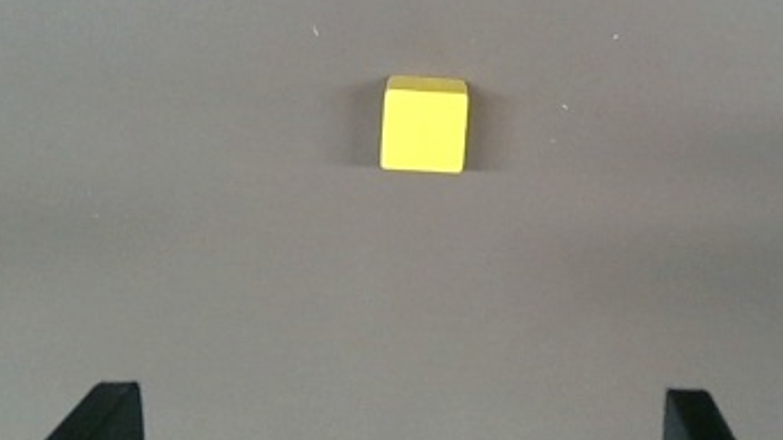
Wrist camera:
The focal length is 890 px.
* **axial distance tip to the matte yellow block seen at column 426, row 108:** 14.5 inches
